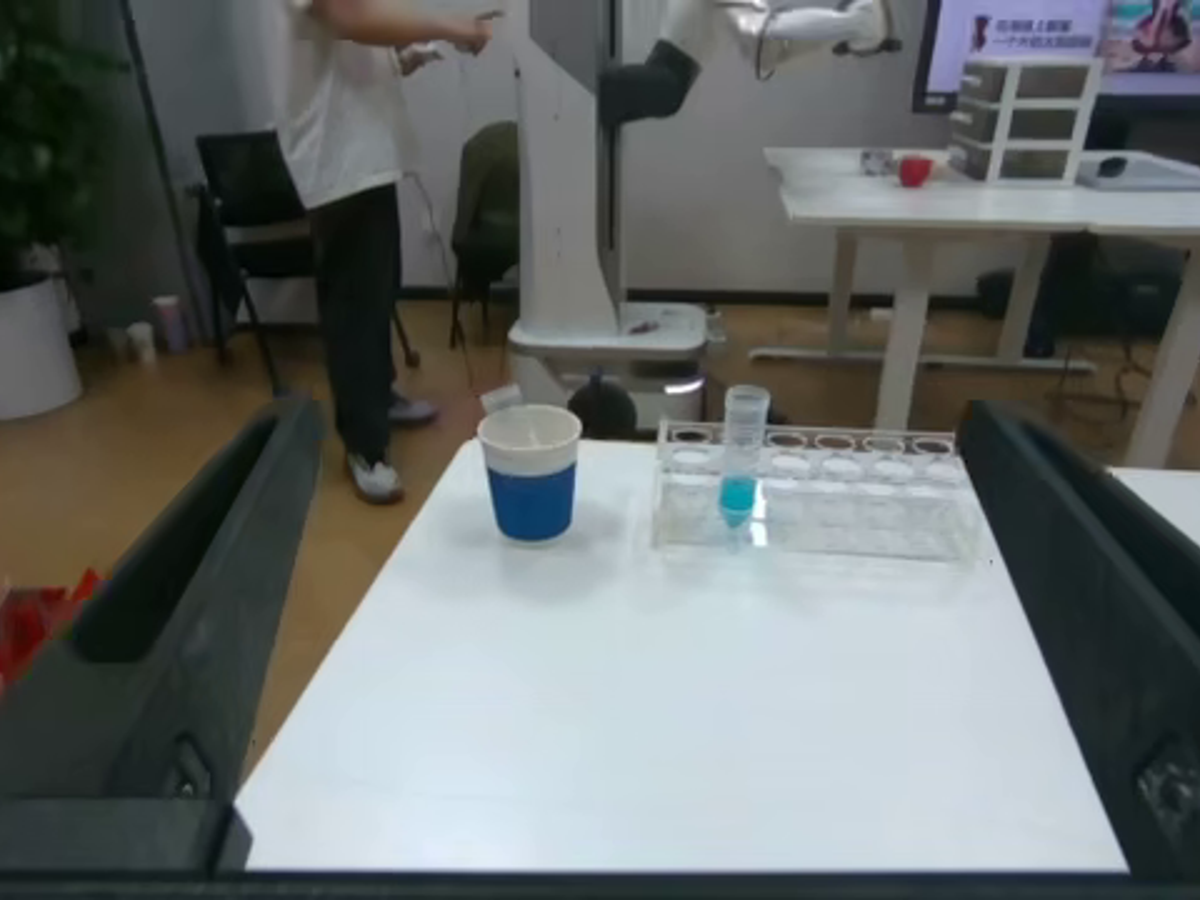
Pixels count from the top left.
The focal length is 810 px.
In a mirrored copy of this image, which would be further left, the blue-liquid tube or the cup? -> The blue-liquid tube.
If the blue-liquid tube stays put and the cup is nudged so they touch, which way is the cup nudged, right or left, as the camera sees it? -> Right.
